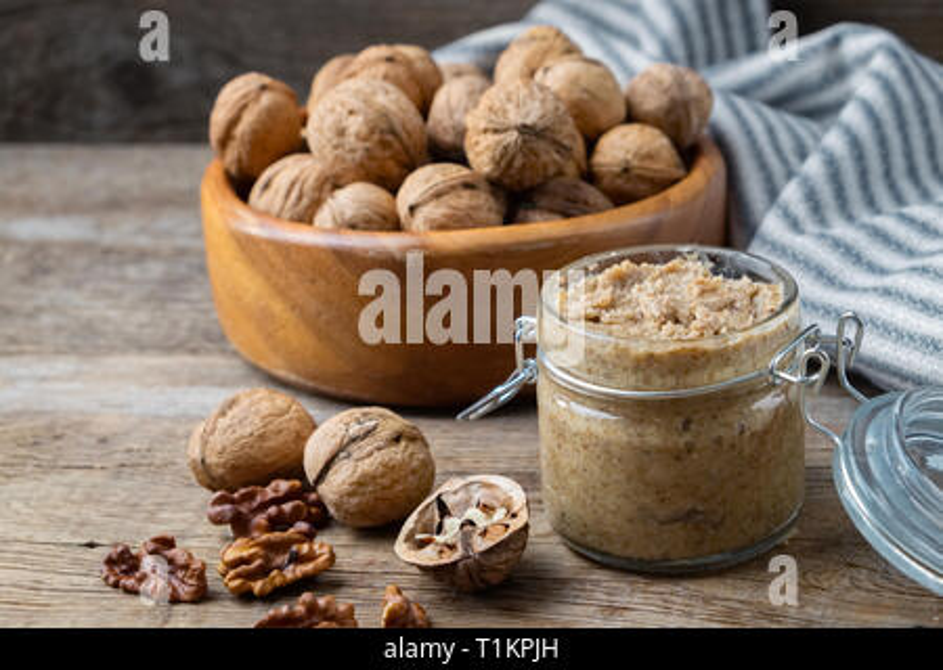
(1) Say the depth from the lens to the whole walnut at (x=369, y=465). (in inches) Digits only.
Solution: 22
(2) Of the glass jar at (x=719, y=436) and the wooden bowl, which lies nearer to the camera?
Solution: glass jar
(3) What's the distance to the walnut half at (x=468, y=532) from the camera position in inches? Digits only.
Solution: 21
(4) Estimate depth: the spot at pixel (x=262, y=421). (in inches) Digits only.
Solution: 23
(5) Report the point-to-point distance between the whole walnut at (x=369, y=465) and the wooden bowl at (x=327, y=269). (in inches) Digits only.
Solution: 4
